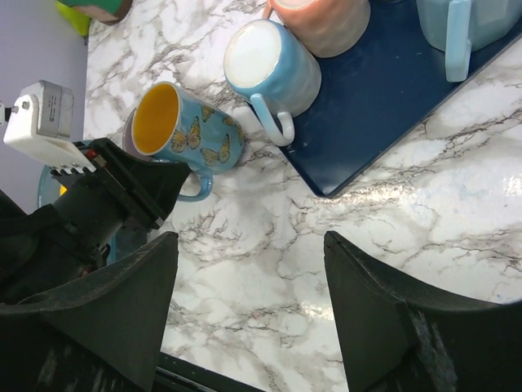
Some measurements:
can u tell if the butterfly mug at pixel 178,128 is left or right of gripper Left.
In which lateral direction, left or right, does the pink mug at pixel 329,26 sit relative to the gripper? Right.
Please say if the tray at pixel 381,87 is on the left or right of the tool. Right.
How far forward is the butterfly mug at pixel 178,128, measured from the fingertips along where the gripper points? 19.0 centimetres.
